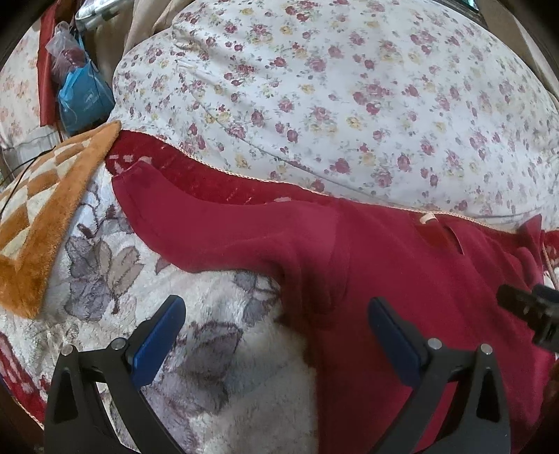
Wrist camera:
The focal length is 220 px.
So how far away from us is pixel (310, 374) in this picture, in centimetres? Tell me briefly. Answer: About 12.7 cm.
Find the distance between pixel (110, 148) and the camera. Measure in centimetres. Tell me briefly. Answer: 26.4 cm.
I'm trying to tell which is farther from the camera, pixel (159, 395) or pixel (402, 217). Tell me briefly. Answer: The more distant is pixel (402, 217).
